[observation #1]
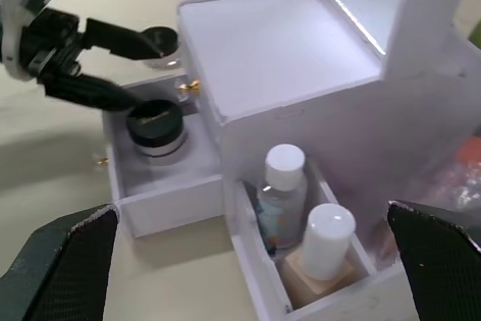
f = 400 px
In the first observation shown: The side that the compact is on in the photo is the left.
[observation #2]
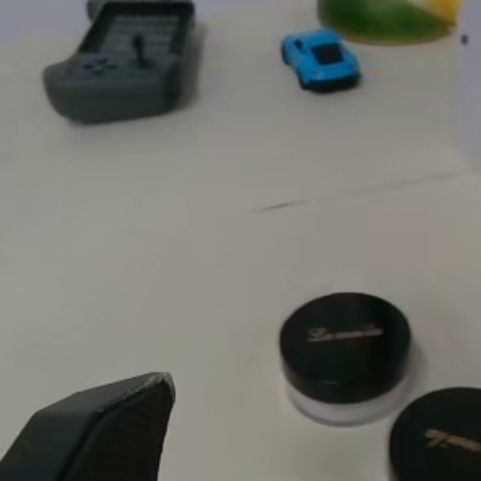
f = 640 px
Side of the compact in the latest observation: right.
